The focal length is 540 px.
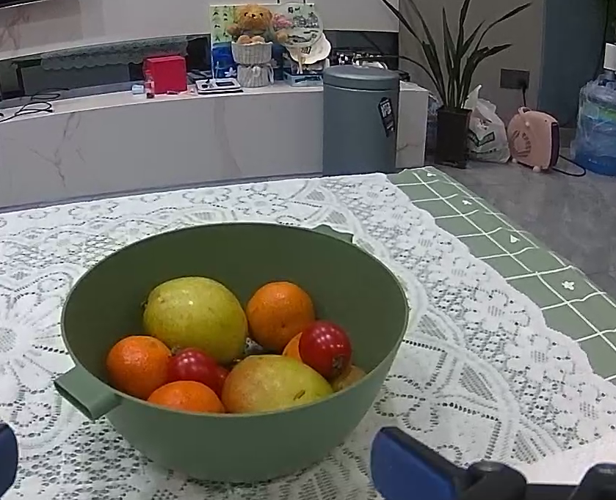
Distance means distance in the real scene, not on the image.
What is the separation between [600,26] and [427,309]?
2600 mm

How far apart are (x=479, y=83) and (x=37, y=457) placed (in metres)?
2.392

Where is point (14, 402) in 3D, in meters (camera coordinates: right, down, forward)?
(-0.199, 0.104, 0.328)

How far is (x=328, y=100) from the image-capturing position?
1756 millimetres

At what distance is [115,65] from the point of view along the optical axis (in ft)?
6.216

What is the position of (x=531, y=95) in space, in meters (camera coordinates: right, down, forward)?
(1.090, -0.737, 2.408)

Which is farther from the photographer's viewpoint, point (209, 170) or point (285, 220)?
point (209, 170)

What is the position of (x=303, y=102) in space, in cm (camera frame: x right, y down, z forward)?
(-0.3, -51.1, 186.8)

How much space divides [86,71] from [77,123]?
33.1 centimetres

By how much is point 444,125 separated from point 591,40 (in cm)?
107.7

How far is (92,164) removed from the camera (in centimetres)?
173.3

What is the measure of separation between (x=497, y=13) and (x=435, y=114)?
617 millimetres

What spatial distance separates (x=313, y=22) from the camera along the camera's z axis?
6.460 feet

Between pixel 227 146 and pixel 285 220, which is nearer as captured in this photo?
pixel 285 220

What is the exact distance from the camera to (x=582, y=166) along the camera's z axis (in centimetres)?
231.7

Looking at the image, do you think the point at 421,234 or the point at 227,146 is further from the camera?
the point at 227,146

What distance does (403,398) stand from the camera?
0.358 metres

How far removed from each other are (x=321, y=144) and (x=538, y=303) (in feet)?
5.077

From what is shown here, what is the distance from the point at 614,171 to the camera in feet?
7.399

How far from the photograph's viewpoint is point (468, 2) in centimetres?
190.4

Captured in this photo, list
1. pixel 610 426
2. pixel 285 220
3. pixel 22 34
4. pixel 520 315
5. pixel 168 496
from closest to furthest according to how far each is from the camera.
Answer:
pixel 168 496 < pixel 610 426 < pixel 520 315 < pixel 285 220 < pixel 22 34

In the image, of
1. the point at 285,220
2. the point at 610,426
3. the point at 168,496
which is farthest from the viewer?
the point at 285,220

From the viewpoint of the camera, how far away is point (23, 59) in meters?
1.758
